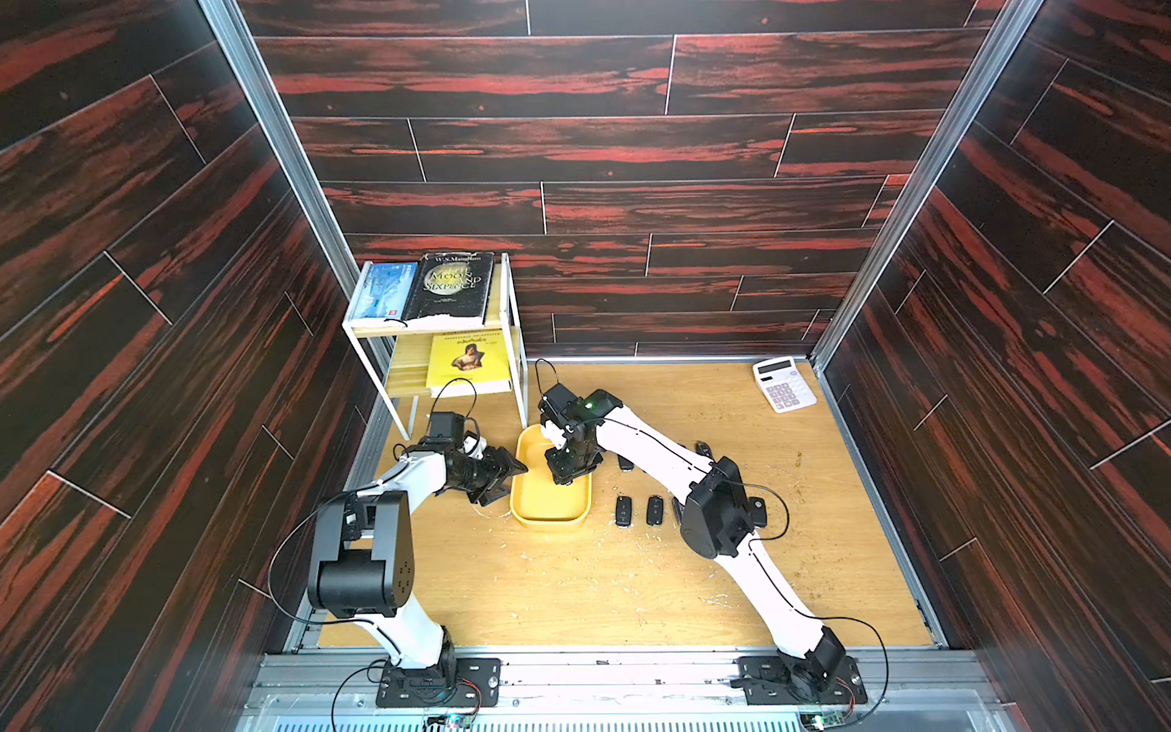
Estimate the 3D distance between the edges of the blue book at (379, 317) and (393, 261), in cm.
15.4
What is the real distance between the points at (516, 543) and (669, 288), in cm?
68.2
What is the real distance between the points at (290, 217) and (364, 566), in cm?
73.1
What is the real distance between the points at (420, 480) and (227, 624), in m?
0.415
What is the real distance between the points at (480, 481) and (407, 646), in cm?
30.4
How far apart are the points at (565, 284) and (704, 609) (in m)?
0.755
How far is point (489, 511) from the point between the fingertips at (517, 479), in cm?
9.7
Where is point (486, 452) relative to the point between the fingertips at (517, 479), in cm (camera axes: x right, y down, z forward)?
-5.0, -6.3, -7.0
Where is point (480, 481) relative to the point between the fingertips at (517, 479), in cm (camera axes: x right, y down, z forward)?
-5.3, -1.4, -10.9
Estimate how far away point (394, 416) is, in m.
1.003
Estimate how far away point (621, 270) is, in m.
1.028
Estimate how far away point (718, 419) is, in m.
1.111
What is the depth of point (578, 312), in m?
1.135
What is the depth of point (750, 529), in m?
0.651
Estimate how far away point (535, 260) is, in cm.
100.3
